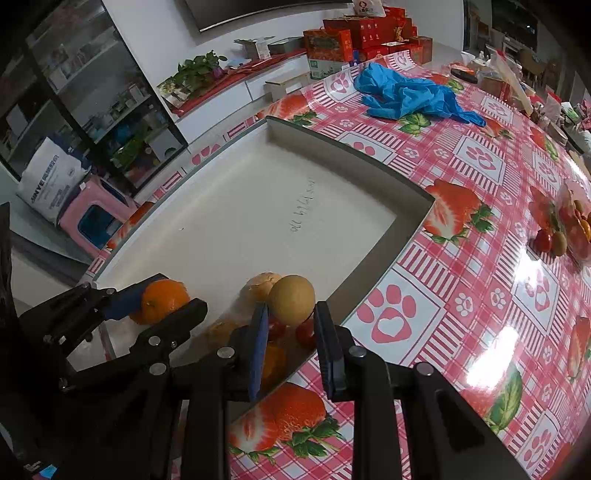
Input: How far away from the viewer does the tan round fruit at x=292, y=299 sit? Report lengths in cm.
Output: approximately 11.1 centimetres
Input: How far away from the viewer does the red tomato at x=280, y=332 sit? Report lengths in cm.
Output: approximately 14.7 centimetres
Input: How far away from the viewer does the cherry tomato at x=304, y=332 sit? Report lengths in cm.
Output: approximately 14.3 centimetres
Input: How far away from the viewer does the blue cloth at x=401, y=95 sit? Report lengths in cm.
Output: approximately 23.8 centimetres
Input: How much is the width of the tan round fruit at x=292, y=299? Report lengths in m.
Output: approximately 0.024 metres
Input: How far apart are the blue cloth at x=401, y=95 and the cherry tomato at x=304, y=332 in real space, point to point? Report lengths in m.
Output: approximately 0.329 metres
